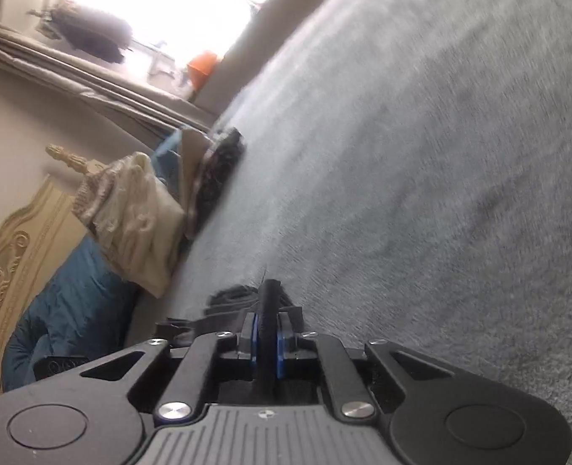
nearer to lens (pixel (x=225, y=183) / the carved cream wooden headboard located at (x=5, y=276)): pixel (x=225, y=183)
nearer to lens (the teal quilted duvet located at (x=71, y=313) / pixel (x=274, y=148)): pixel (x=274, y=148)
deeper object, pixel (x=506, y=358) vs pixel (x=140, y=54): pixel (x=140, y=54)
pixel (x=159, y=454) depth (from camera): 1.6 inches
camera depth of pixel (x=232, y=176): 23.0 inches
